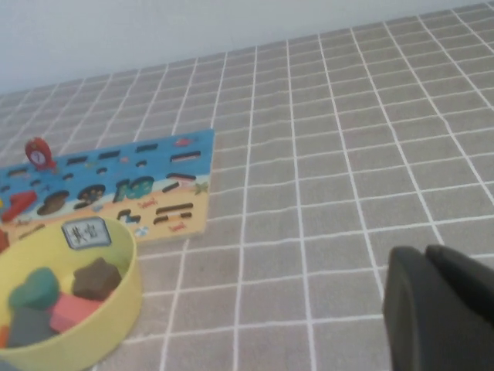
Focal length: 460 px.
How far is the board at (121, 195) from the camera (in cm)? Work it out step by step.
Actual size ≈ 20.2 cm
Edge pixels: (17, 214), (209, 180)
Apparent size = √((209 − 17)² + (214 − 180)²) = 195 px
Depth = focal length × actual size / apparent size = 460 × 20.2 / 195 = 47.7 cm
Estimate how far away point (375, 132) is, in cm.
46.3
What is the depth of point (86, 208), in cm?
45.8
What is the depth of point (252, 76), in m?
0.648
